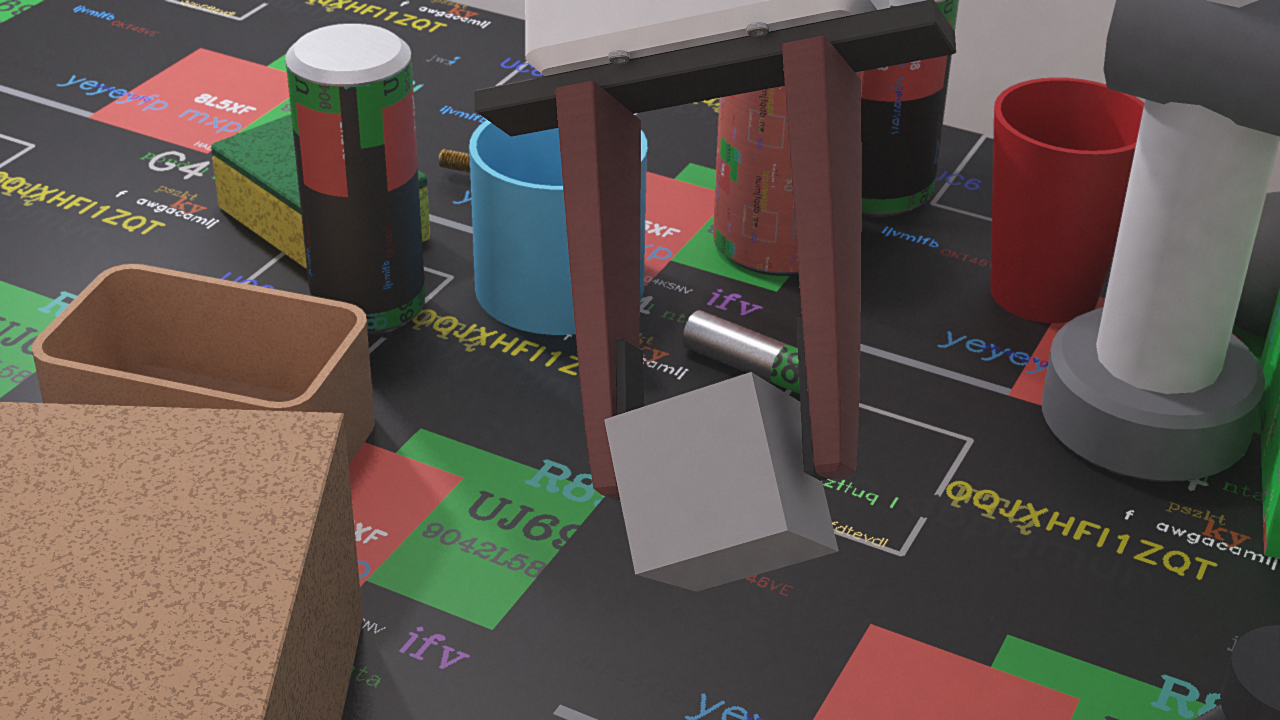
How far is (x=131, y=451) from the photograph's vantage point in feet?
2.023

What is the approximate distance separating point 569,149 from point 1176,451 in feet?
1.360

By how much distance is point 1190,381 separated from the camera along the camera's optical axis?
0.759 m

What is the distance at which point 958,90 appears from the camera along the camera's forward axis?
1.166 m

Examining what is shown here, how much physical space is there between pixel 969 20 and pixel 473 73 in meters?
0.312

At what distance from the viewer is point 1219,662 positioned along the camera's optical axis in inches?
26.96

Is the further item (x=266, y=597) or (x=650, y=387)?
(x=650, y=387)

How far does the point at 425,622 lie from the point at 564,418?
0.136 meters

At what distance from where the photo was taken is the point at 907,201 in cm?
93.3

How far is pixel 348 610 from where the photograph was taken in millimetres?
660

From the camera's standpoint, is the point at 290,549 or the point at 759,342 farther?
the point at 759,342

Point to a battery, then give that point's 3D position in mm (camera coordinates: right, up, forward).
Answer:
(743, 349), at (46, 5, 816)

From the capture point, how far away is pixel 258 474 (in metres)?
0.608

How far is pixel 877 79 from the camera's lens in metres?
0.889

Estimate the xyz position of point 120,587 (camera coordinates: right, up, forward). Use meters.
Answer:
(-0.158, -0.069, 0.563)

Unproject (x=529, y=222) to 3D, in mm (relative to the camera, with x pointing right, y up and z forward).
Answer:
(-49, 61, 815)

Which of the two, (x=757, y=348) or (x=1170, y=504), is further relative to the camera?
(x=757, y=348)

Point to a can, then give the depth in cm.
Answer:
[358,170], 79.0 cm

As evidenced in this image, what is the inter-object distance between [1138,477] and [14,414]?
0.443m
